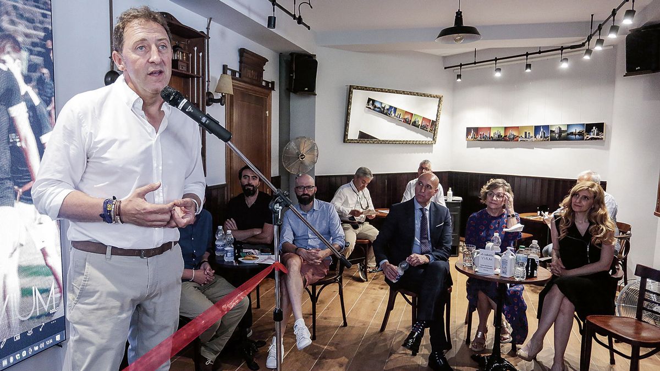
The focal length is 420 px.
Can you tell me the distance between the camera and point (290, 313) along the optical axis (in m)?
3.78

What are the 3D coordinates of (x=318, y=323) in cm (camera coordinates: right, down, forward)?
(-10, 125, 381)

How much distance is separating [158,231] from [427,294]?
224 cm

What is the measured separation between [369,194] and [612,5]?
3.74m

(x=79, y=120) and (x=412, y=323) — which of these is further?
(x=412, y=323)

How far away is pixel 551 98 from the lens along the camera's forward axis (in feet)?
21.1

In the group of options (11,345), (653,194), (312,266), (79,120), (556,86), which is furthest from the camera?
(556,86)

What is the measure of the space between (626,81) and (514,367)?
4.02 m

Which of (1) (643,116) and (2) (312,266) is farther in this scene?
(1) (643,116)

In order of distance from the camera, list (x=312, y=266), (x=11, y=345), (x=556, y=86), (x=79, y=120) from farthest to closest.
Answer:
(x=556, y=86) > (x=312, y=266) > (x=11, y=345) > (x=79, y=120)

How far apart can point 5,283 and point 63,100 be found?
3.43ft

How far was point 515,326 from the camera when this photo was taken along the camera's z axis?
10.8ft

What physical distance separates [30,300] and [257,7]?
133 inches

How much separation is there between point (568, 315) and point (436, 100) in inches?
201

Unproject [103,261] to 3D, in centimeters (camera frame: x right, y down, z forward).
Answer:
(-68, 23, 125)

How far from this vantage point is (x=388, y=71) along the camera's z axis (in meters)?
6.95

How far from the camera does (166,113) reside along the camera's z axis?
1.42m

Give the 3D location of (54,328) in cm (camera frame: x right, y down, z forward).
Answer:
(-158, 82, 240)

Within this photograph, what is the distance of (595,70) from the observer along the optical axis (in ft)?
19.5

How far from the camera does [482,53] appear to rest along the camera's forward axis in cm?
716

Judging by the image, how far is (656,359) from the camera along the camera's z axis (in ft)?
10.6

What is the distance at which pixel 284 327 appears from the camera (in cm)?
334

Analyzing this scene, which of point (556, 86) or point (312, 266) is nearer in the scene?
point (312, 266)
